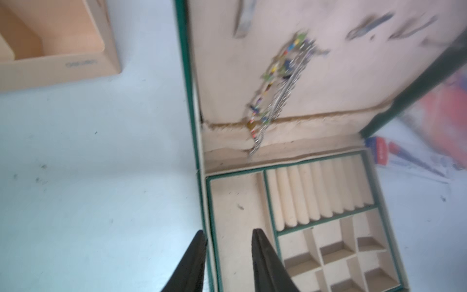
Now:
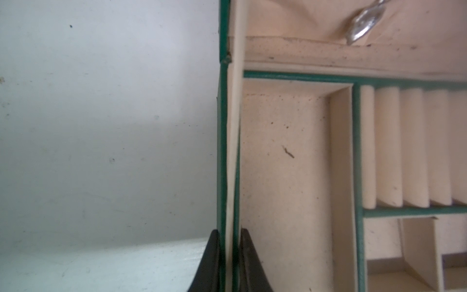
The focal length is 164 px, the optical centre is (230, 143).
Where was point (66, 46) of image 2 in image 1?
[93, 145]
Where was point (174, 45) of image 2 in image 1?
[162, 146]
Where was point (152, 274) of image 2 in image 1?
out of view
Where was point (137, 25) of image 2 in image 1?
[140, 133]
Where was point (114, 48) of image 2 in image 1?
[124, 148]
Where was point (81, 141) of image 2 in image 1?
[93, 208]
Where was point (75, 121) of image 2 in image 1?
[91, 194]
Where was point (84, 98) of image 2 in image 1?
[99, 180]
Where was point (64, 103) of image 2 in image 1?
[86, 183]
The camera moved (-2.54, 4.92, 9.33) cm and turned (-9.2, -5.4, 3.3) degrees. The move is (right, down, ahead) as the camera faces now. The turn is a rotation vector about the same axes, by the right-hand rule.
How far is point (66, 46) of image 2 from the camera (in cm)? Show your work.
In image 1: (93, 145)
Lens distortion: small, but non-square pixels can throw off triangulation
Depth by eye ≈ 12.9 cm
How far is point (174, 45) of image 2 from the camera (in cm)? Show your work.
In image 1: (162, 146)
Lens distortion: small, but non-square pixels can throw off triangulation
Depth by eye ≈ 13.8 cm
